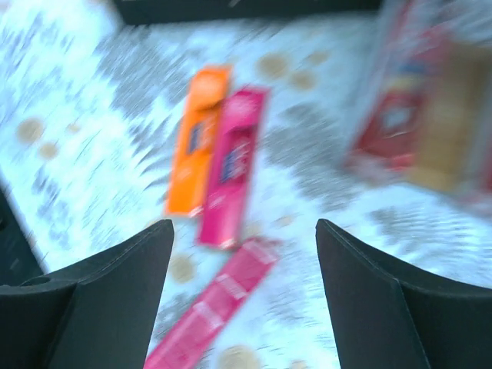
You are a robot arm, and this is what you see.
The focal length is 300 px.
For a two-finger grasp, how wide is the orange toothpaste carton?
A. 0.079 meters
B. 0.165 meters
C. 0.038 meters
C.
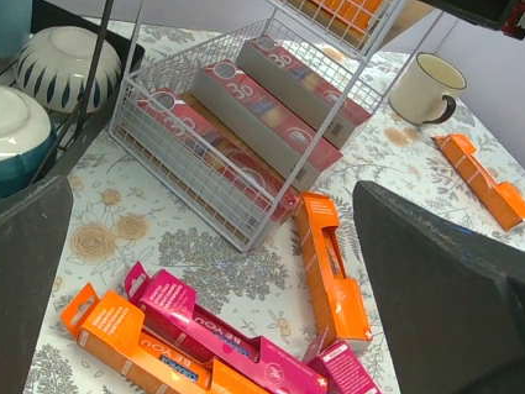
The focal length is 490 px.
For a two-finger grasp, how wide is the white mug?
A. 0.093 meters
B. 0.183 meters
A.
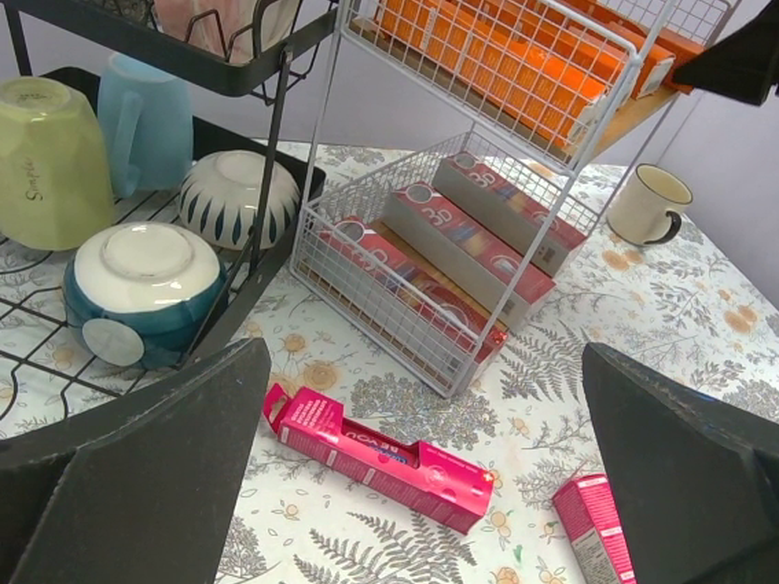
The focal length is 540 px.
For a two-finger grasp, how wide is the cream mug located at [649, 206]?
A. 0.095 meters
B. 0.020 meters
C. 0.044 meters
A.
